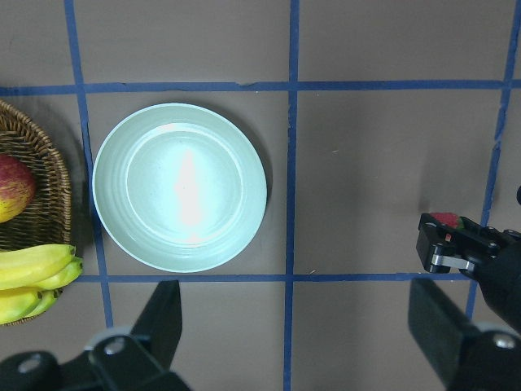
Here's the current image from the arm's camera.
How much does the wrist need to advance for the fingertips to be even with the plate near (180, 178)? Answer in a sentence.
The plate lies ahead of the gripper tips, along the gripper axis, by 291 millimetres.
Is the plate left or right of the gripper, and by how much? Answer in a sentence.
Measured sideways from the fingers, the position of the plate is 120 millimetres left.
